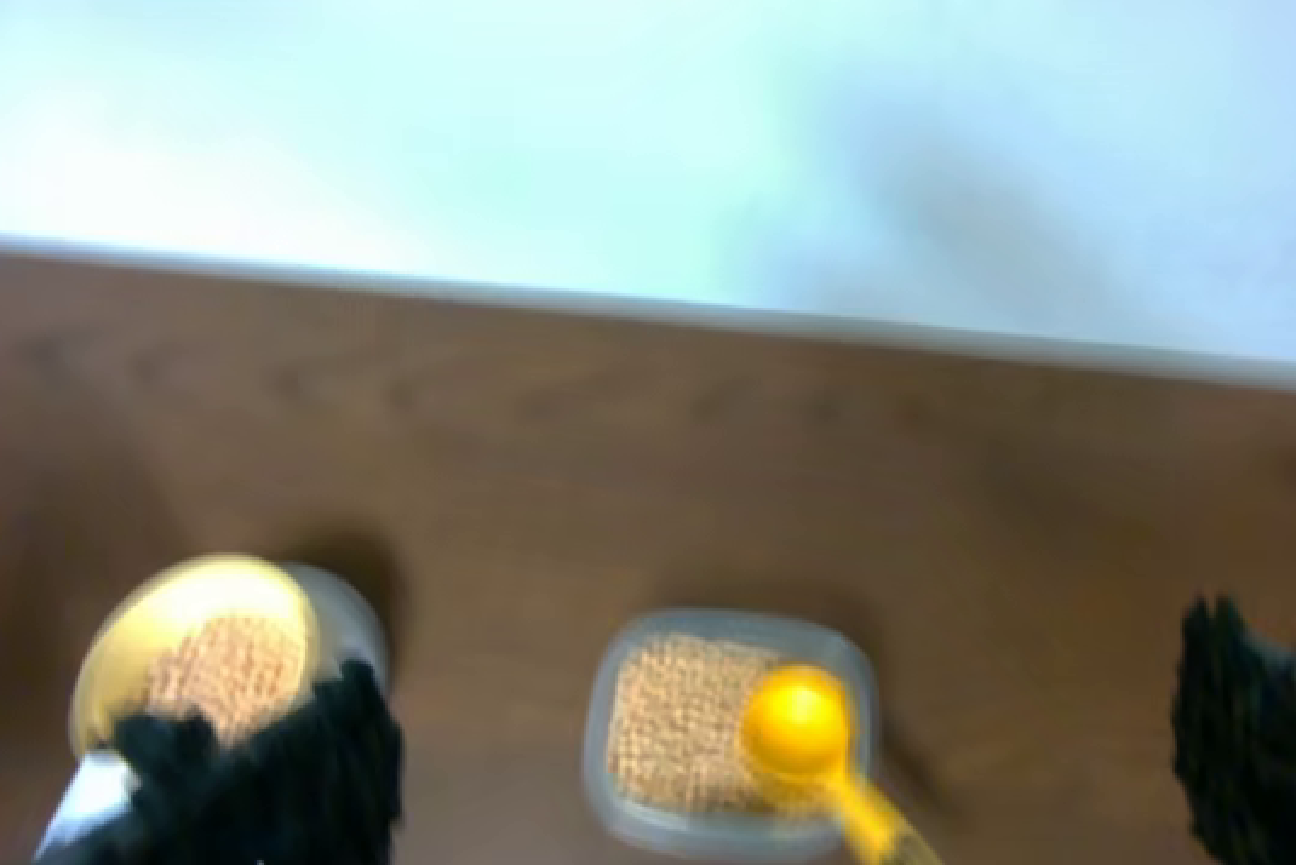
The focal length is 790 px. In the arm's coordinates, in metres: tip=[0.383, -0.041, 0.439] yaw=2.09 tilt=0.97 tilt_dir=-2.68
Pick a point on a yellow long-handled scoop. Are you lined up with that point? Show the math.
Yellow long-handled scoop: at (798, 723)
Spot straight below the gripper: (700, 861)
Gap right in the image ~ 0.055 m
Gap up in the image ~ 0.071 m
Image right, in the arm's axes = (cos(yaw), sin(yaw)) = (cos(2.09), sin(2.09)) = (-0.496, 0.868)
Image up, in the arm's axes = (-sin(yaw), cos(yaw)) = (-0.868, -0.496)
Move = gap right * image right + gap up * image up = 0.055 * (-0.496, 0.868) + 0.071 * (-0.868, -0.496) = (-0.089, 0.013) m
Target = tip + move = (0.383, -0.041) + (-0.089, 0.013) = (0.294, -0.028) m
Length of the move = sqrt((-0.089)**2 + 0.013**2) = 0.090 m
Lined up (within 0.02 m)? 0.090 >= 0.02, so no
